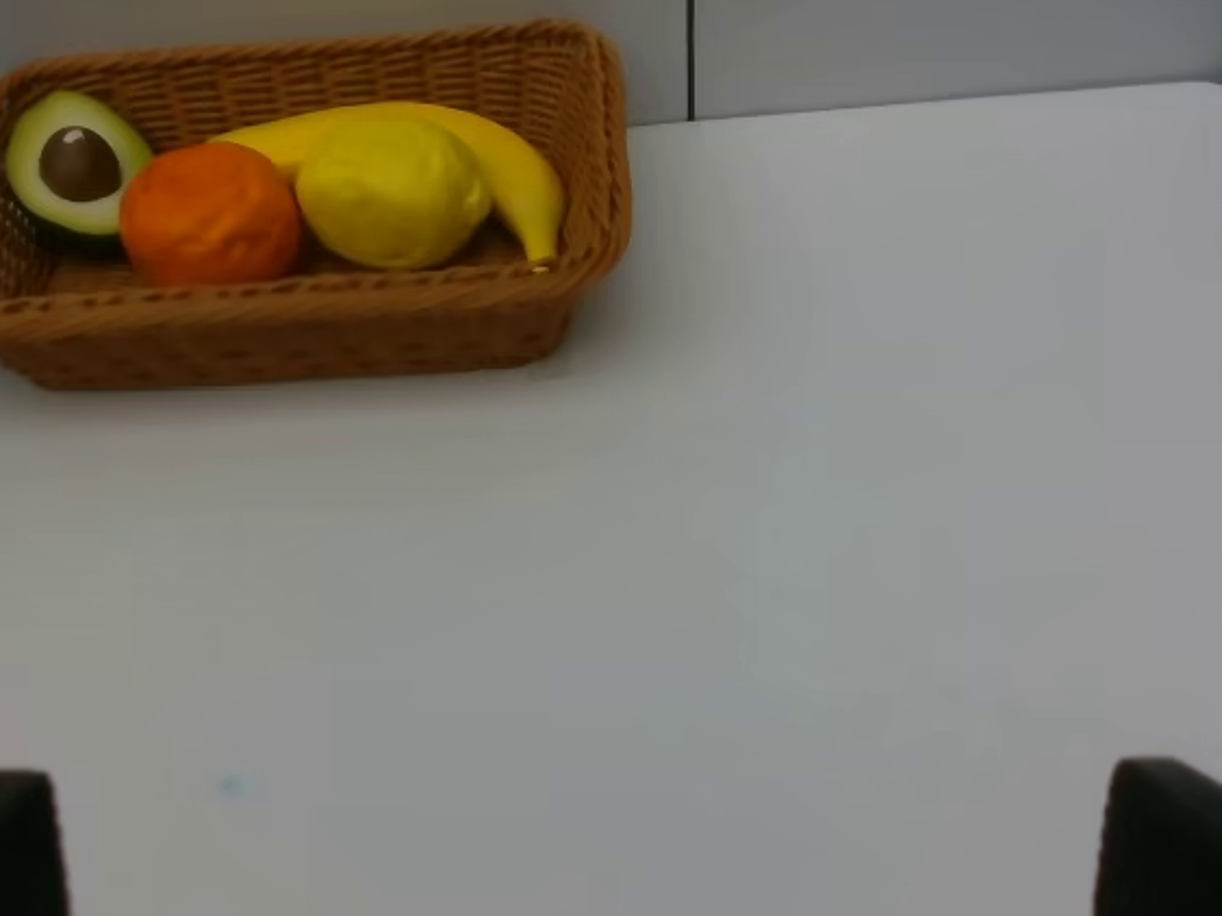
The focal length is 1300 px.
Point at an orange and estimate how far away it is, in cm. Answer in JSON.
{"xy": [209, 213], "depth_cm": 53.8}
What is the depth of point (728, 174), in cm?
64.0
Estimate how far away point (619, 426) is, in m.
0.527
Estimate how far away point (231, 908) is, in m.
0.401
